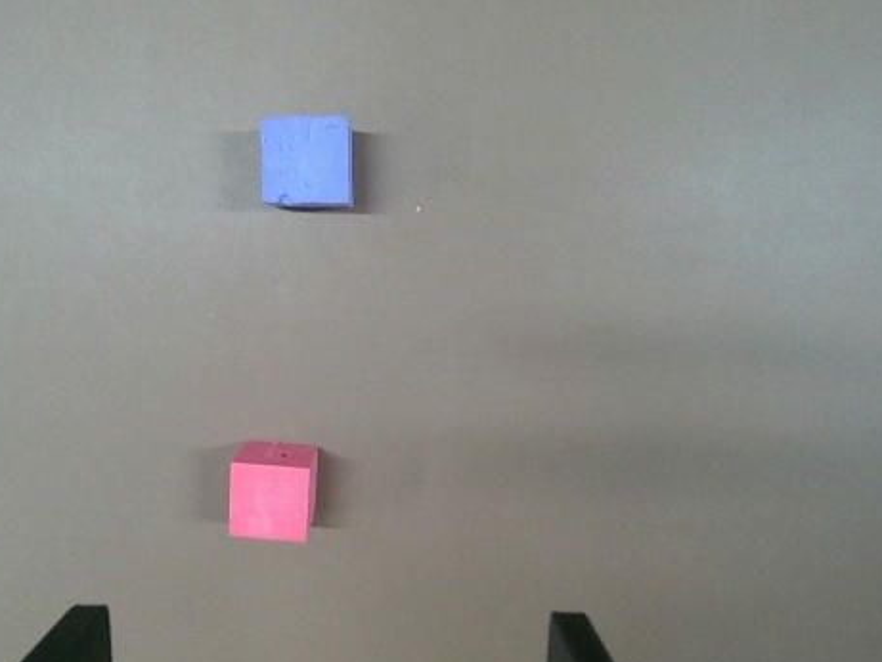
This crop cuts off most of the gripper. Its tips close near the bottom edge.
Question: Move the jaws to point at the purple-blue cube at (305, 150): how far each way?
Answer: 4.0 cm to the left / 18.6 cm up

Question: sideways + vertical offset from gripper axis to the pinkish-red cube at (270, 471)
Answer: 7.0 cm to the left / 4.5 cm down

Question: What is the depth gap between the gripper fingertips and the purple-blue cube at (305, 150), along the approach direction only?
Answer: 36.8 cm

